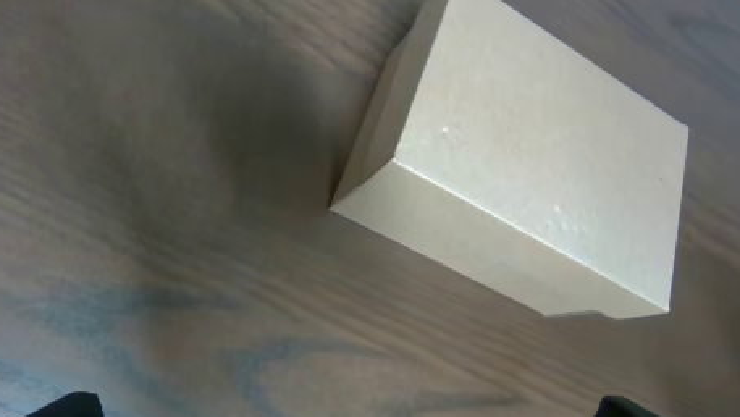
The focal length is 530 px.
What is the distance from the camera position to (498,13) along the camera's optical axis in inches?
12.62

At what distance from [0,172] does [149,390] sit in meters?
0.14

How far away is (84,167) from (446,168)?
0.20 metres

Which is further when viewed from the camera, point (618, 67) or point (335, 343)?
point (618, 67)

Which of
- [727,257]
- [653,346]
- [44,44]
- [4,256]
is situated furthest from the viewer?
[727,257]

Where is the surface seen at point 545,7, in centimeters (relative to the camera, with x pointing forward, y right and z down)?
(49.6, 15.9, -18.3)

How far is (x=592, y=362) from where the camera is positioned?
41.6 centimetres

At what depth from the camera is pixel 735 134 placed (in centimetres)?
57.1

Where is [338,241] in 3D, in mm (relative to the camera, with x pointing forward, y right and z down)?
(351, -22, 22)

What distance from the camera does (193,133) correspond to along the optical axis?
1.075ft

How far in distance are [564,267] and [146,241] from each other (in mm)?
244

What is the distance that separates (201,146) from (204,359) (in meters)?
0.13

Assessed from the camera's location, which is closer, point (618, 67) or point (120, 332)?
point (120, 332)

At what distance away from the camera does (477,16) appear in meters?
0.31

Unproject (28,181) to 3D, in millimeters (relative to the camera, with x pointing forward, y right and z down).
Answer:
(282, -190, -15)

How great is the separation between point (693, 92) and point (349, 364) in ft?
1.53

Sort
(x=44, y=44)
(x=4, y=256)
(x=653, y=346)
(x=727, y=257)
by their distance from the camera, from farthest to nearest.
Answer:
(x=727, y=257) → (x=653, y=346) → (x=44, y=44) → (x=4, y=256)

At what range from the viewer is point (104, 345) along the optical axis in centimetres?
27.6

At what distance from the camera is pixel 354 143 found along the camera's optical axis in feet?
1.23

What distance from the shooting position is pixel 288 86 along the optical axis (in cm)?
36.5

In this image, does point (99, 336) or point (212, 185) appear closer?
point (99, 336)

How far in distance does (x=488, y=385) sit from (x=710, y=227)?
0.992ft

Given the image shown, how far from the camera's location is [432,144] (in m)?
0.28
